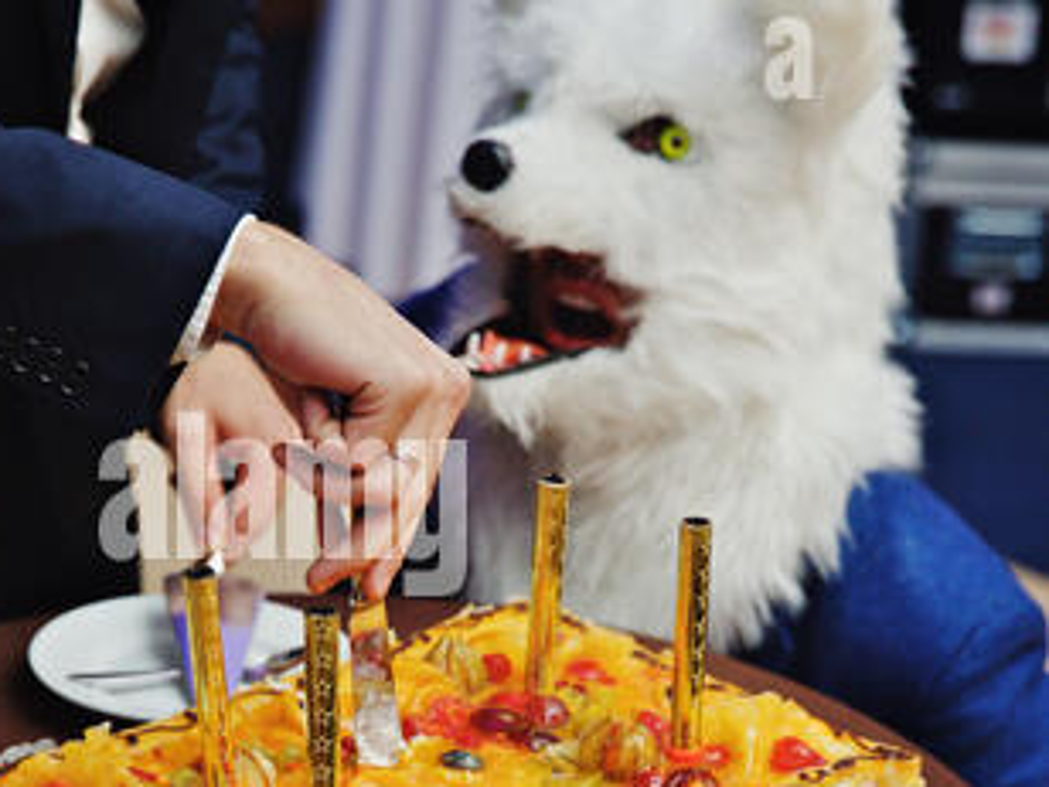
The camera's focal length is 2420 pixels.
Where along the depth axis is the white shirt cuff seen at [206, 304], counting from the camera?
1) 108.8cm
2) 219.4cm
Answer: 1
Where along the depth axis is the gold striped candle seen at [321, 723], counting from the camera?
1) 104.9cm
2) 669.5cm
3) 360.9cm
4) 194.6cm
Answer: 1
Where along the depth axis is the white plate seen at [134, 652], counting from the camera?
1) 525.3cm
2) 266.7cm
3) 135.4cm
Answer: 3
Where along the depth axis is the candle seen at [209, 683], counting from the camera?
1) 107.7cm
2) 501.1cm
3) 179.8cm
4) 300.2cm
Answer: 1
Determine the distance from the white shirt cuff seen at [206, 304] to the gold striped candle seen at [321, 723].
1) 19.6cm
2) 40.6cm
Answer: 1
